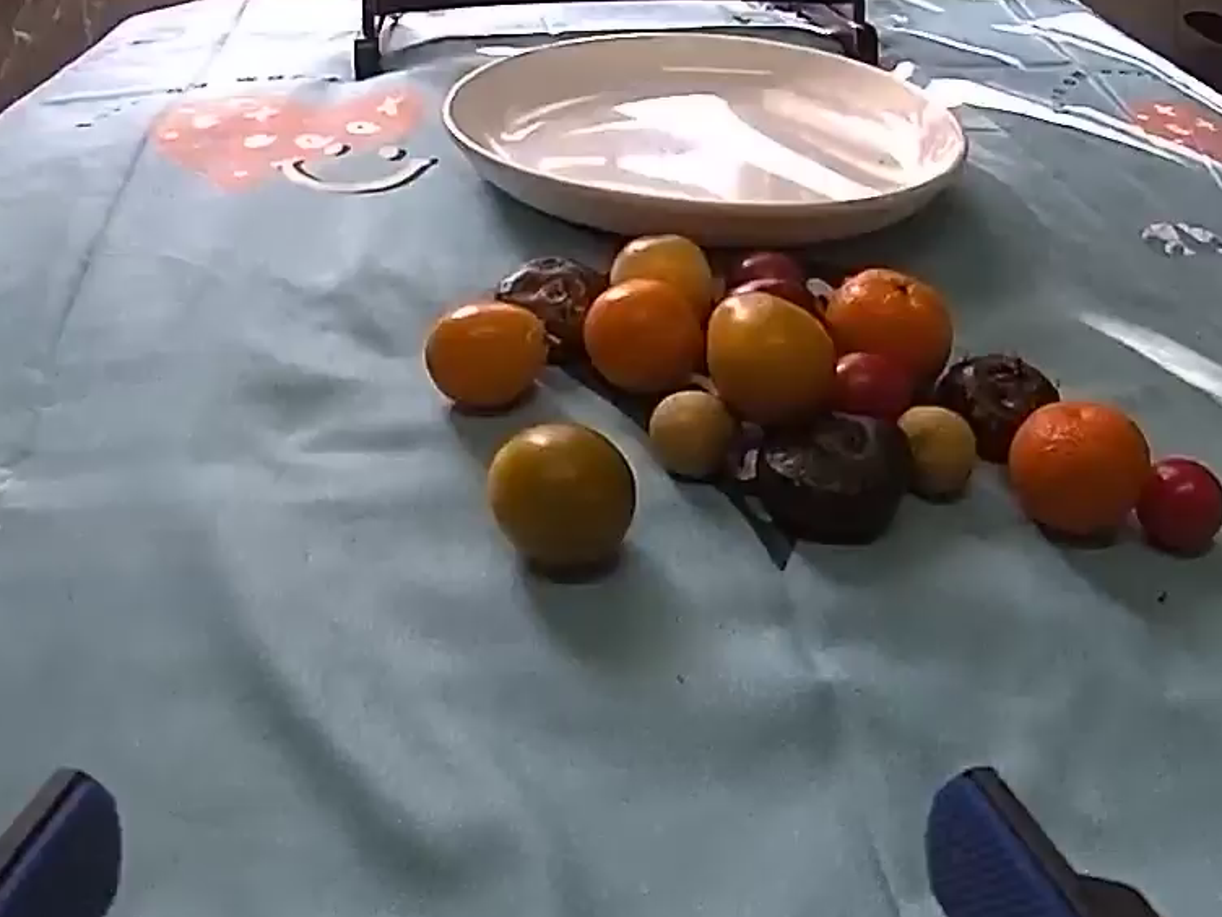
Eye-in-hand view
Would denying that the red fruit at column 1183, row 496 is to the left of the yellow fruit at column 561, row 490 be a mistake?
no
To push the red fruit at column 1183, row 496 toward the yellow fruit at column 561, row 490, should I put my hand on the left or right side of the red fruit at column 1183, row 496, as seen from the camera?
right
